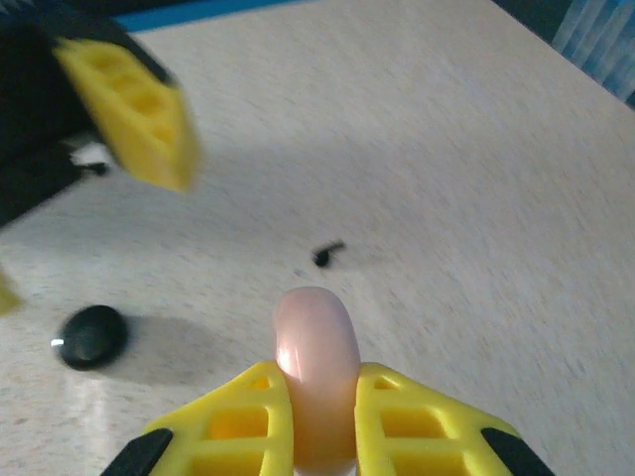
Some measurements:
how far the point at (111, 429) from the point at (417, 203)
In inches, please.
11.9 in
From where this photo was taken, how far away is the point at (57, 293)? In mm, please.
320 mm
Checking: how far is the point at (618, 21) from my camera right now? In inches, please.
16.9 in
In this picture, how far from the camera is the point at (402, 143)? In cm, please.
41.1 cm
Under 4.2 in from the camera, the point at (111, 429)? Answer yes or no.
no
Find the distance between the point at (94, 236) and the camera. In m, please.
0.352 m
